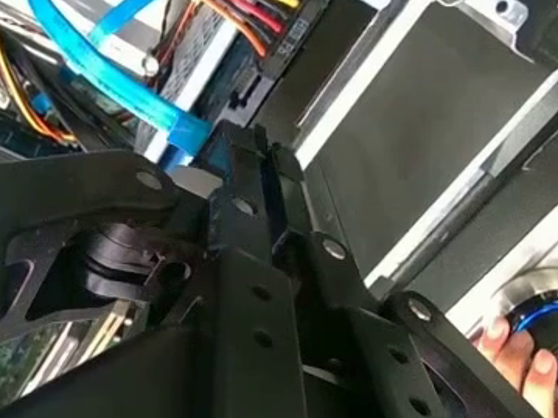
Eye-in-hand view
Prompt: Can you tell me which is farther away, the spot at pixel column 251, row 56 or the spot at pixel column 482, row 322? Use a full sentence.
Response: Between the spot at pixel column 251, row 56 and the spot at pixel column 482, row 322, the one lying at greater depth is the spot at pixel column 482, row 322.

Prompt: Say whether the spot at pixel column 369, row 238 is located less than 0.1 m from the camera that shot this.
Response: Nope.

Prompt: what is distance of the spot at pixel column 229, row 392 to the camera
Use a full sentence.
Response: The camera is separated from the spot at pixel column 229, row 392 by 0.069 m.

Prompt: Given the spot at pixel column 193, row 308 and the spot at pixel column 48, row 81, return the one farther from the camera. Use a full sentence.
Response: Measured from the camera, the farther of the spot at pixel column 193, row 308 and the spot at pixel column 48, row 81 is the spot at pixel column 48, row 81.

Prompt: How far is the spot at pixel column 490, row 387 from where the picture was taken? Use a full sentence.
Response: The spot at pixel column 490, row 387 has a depth from the camera of 0.108 m.

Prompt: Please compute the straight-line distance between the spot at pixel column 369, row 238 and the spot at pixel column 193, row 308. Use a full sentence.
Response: The distance of the spot at pixel column 369, row 238 from the spot at pixel column 193, row 308 is about 0.175 m.

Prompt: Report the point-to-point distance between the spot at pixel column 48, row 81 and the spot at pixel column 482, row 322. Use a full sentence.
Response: Taking depth into account, the spot at pixel column 48, row 81 and the spot at pixel column 482, row 322 are 0.337 m apart.

